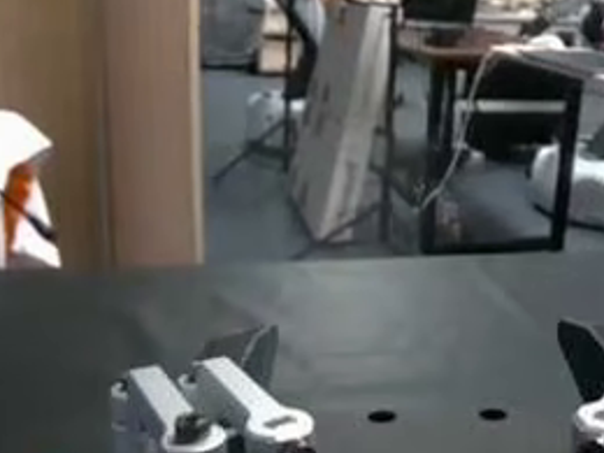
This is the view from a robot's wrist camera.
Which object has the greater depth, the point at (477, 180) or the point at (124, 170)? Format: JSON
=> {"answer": "point at (477, 180)"}
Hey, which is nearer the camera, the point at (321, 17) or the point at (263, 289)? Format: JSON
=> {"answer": "point at (263, 289)"}
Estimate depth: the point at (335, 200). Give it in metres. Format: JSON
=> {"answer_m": 2.70}
